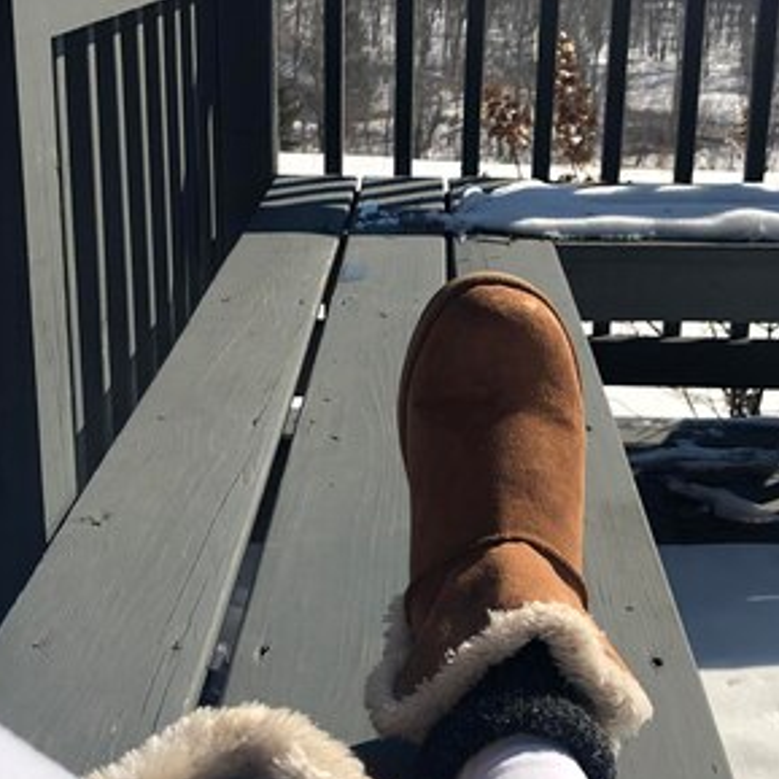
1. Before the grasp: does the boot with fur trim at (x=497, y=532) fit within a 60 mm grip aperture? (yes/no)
No
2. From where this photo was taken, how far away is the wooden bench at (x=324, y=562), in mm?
1017
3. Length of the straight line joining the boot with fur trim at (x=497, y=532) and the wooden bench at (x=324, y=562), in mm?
128
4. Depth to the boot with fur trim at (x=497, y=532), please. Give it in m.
0.928
